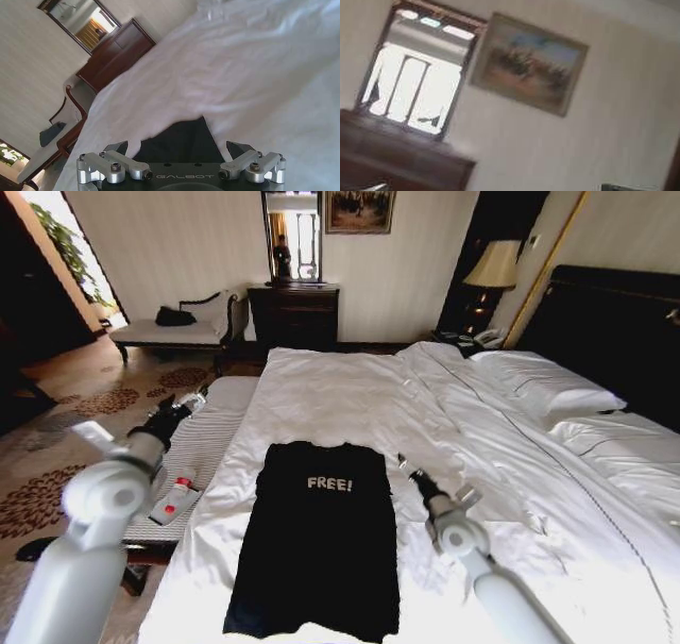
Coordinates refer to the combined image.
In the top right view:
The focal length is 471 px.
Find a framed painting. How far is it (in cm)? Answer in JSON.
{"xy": [529, 63], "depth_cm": 353.0}
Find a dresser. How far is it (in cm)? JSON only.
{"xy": [379, 165], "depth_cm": 294.6}
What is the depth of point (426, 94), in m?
3.419
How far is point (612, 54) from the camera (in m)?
3.609
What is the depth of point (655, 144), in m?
3.614
